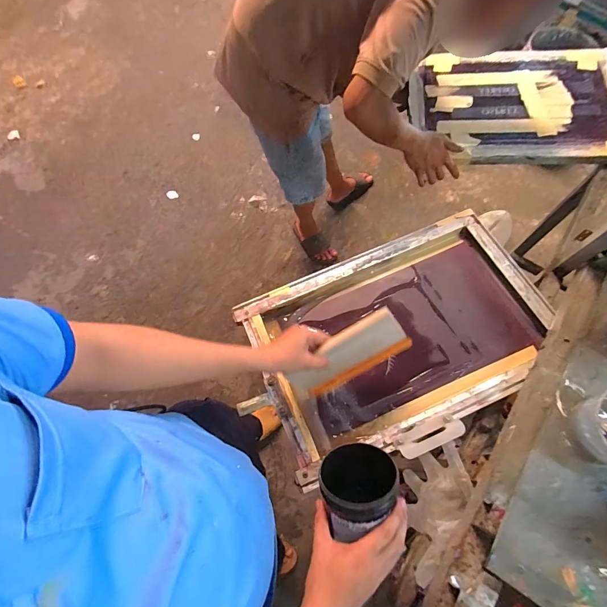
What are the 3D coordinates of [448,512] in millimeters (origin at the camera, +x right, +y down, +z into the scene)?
(249, 360, 587)

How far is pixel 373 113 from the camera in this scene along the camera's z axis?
2.407 ft

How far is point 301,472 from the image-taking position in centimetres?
61.5

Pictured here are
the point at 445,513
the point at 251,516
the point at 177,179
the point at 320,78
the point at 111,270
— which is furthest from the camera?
the point at 177,179

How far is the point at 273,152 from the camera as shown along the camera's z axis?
3.734 ft

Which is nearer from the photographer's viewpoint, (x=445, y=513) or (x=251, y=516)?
(x=251, y=516)

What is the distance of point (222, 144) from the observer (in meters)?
1.843

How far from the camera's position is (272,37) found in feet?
2.633

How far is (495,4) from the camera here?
1.195 m

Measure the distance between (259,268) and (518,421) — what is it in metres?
1.270

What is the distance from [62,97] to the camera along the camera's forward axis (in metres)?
1.881

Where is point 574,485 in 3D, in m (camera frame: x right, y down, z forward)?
(0.398, 0.268, 0.502)

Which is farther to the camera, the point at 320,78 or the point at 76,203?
the point at 76,203

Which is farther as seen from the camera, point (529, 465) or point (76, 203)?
point (76, 203)

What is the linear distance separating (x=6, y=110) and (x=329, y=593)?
2.425 m

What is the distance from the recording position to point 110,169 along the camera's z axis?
1782 mm

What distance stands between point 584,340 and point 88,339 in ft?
2.486

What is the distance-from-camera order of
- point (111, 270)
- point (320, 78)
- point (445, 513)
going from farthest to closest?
1. point (111, 270)
2. point (320, 78)
3. point (445, 513)

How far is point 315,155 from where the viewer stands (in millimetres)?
1140

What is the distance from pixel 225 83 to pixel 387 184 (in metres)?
1.026

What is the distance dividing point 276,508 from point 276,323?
83.0 cm

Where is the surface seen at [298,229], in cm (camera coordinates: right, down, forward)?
(-2.1, -33.6, 167.2)

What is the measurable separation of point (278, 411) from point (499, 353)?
0.449 metres
